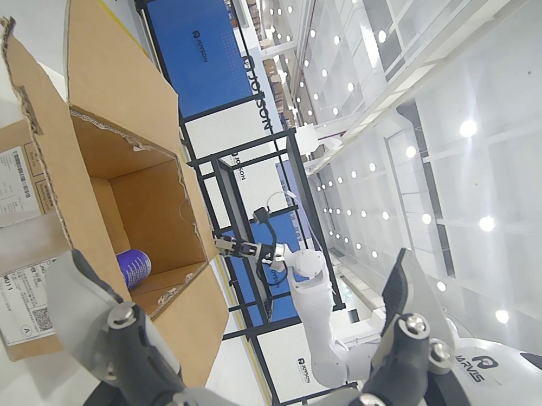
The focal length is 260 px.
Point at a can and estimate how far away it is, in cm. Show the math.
Pixel: (133, 266)
Edges: (129, 250), (141, 281)
Span in pixels = √((141 − 129)² + (281 − 250)²) = 33 px
Actual span ≈ 5.8 cm
Depth = focal length × actual span / span in pixels = 260 × 5.8 / 33 = 45.7 cm
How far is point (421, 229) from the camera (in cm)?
466.3
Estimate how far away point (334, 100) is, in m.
5.886
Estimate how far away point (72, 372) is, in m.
0.337
